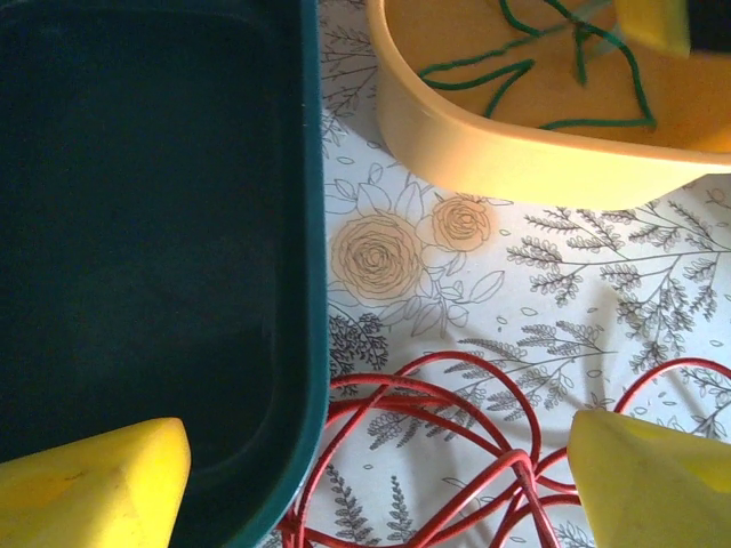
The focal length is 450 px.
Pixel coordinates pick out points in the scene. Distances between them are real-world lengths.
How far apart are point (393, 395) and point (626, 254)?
126 mm

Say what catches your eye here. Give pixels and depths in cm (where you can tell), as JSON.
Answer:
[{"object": "red cable", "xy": [520, 458]}, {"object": "teal bin", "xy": [137, 228], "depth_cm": 18.0}]

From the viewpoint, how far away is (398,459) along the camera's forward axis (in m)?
0.168

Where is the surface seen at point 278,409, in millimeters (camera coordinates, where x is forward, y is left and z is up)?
(166, 34, -50)

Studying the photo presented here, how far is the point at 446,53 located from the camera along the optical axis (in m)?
0.221

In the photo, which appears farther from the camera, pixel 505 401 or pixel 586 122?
pixel 586 122

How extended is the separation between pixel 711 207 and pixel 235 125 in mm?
230

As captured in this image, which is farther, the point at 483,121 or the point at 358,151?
the point at 358,151

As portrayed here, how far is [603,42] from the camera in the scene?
0.765ft

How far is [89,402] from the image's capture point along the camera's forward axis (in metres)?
0.160

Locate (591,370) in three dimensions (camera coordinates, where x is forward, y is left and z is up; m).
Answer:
(0.186, -0.093, -0.040)

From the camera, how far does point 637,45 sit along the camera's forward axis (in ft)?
0.756

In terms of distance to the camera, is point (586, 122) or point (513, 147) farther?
point (586, 122)

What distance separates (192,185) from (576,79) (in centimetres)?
19.5

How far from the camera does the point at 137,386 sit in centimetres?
16.3

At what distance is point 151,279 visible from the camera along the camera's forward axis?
0.175 meters

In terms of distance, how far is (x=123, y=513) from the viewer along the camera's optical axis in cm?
7.3

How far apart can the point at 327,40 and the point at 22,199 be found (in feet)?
0.501
